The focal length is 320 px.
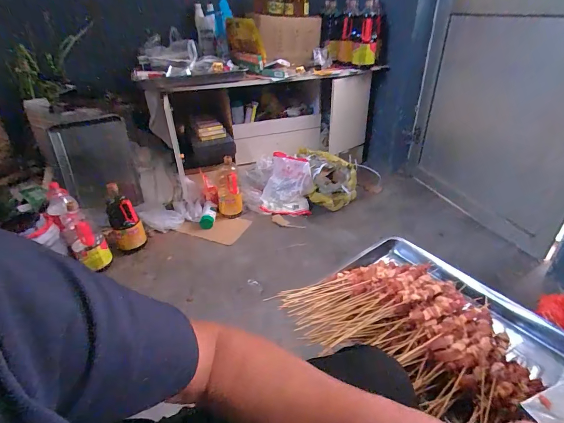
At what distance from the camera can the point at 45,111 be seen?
1.366 m

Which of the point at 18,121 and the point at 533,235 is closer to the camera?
the point at 533,235

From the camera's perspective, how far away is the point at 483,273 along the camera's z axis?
1264 mm

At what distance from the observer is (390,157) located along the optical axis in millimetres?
1744

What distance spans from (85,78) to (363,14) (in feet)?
4.027

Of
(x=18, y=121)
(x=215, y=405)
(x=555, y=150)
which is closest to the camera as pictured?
(x=215, y=405)

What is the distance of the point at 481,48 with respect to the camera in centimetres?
141.3

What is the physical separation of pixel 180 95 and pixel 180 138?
8.13 inches

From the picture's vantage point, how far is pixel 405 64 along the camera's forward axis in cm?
154.8

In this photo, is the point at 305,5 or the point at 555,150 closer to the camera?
the point at 555,150

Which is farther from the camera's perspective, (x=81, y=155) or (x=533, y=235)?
(x=81, y=155)

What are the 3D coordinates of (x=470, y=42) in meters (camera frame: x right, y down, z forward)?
(0.837, -0.752, 1.422)

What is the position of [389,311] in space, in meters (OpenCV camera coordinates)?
(0.199, 0.187, 0.604)

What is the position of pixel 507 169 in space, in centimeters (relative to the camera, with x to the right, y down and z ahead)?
(92.4, -17.2, 132.8)

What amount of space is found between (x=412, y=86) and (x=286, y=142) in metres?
0.682

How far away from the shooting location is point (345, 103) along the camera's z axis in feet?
5.278

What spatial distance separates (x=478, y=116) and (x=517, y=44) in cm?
30.1

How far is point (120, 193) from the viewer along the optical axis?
1.246 metres

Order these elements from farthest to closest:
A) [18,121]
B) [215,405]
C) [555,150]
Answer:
[18,121] > [555,150] > [215,405]

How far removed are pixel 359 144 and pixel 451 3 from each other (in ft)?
2.376

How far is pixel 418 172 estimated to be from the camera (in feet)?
5.447

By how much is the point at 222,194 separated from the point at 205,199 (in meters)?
0.114

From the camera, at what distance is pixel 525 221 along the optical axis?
1225mm
